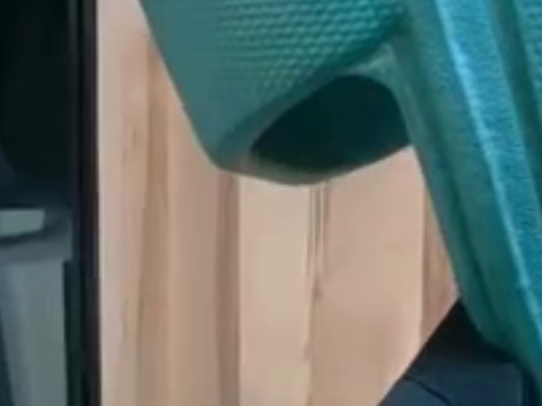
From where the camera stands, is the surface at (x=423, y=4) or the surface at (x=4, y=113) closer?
the surface at (x=423, y=4)
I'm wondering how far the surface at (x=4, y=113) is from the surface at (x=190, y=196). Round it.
approx. 27 cm
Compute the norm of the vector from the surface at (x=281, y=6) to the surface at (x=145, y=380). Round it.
approx. 32 cm
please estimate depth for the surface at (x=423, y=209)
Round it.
approx. 26 cm
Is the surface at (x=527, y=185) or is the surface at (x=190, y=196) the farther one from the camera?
the surface at (x=190, y=196)
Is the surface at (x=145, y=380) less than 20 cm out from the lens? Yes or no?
no
